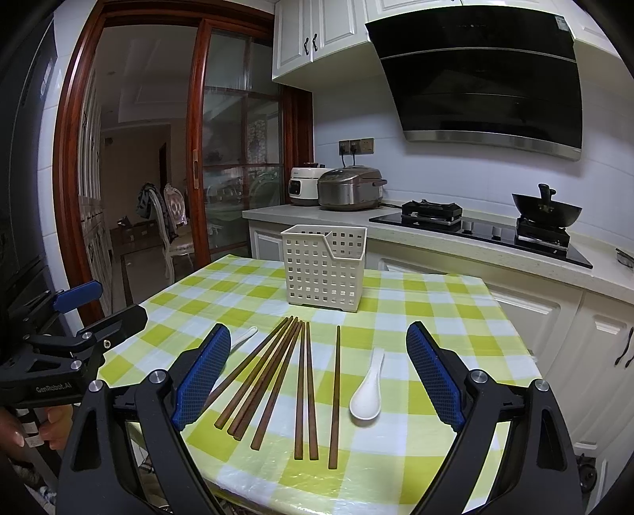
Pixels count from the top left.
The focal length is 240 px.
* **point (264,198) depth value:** 1.611 meters
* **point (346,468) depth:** 0.172 meters
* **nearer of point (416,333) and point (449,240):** point (416,333)
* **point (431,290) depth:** 0.526 meters
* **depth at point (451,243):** 0.597 meters
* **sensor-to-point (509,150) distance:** 0.789 meters
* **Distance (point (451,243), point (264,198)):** 1.311 meters
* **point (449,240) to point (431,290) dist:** 0.173 meters
